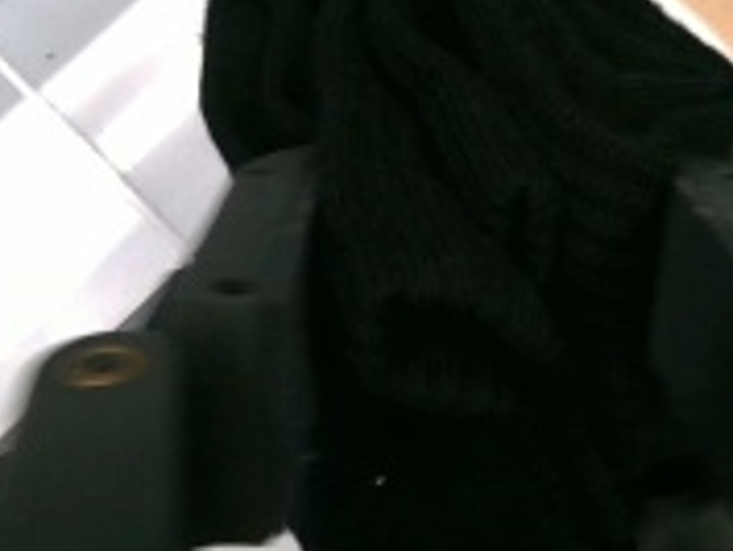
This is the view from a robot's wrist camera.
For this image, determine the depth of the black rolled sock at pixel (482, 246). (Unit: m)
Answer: 0.090
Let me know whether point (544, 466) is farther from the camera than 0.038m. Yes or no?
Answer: Yes
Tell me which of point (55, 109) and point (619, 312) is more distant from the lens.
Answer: point (55, 109)
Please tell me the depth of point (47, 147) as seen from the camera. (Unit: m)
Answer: 0.182
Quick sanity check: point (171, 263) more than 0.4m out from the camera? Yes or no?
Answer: No
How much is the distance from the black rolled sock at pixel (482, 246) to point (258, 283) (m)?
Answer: 0.025
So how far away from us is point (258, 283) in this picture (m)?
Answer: 0.077
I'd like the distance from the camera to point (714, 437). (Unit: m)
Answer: 0.082
